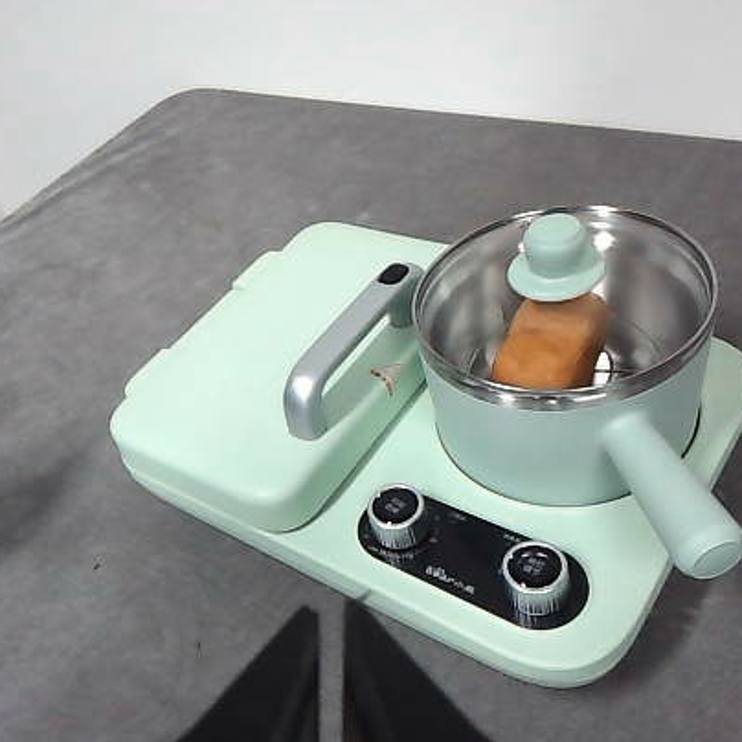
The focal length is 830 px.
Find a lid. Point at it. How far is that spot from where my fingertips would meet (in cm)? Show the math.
Where the fingertips would meet: at (333, 633), depth ≈ 12.3 cm
Lid: at (656, 280), depth ≈ 45.9 cm
Ahead = object depth − fingertip depth = 45.9 − 12.3 = 33.6 cm
Right of the fingertips ≈ 18.1 cm
Down from the fingertips ≈ -11.5 cm
Total distance = √(ahead² + right² + down²) = √(33.6² + 18.1² + (-11.5)²) = 39.9 cm
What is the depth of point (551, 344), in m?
0.44
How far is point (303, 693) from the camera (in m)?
0.10
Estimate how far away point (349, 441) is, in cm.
51.0
